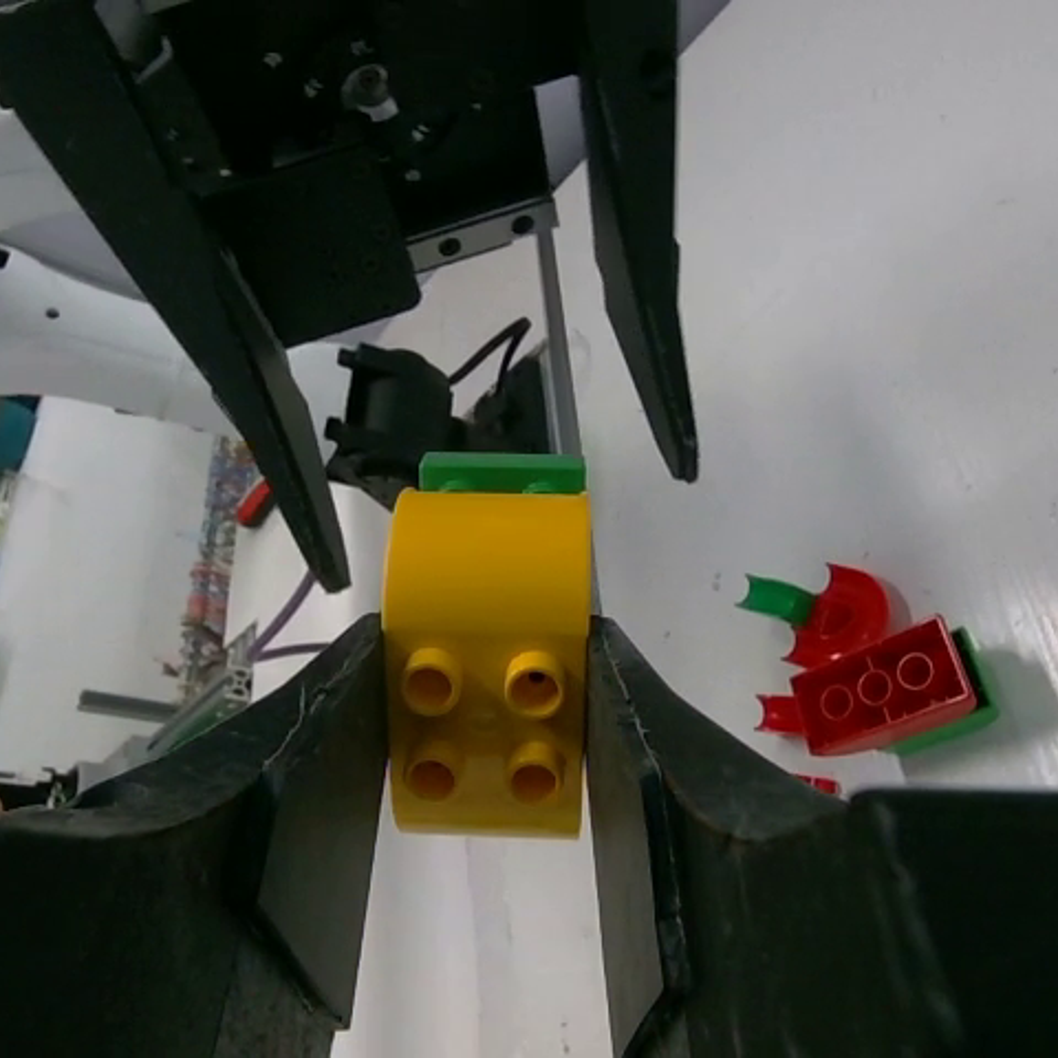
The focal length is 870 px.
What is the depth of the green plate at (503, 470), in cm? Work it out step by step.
True span ≈ 3.1 cm
Edges: (419, 472), (585, 472)
Span in the image = 585 - 419 = 166 px
Distance from the camera = focal length · true span / span in the image = 870 · 3.1 / 166 = 16.2 cm
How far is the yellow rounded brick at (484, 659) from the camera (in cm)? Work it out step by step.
True span ≈ 5.6 cm
Edges: (480, 833), (489, 492)
Span in the image = √((489 - 480)² + (833 - 492)²) = 341 px
Distance from the camera = focal length · true span / span in the image = 870 · 5.6 / 341 = 14.3 cm
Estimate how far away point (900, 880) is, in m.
0.033
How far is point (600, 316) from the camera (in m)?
0.593
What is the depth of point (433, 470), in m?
0.161
